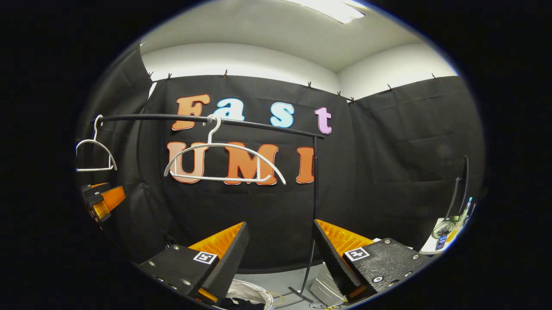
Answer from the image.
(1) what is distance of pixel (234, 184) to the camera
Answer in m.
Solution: 0.944 meters
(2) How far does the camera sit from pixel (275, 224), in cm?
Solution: 97.6 centimeters
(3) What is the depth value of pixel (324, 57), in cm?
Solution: 179.2 centimeters
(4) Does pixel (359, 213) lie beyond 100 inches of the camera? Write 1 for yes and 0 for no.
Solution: 0
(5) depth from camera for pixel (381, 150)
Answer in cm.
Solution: 106.2 centimeters
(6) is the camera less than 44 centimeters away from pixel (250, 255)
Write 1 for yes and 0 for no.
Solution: 0
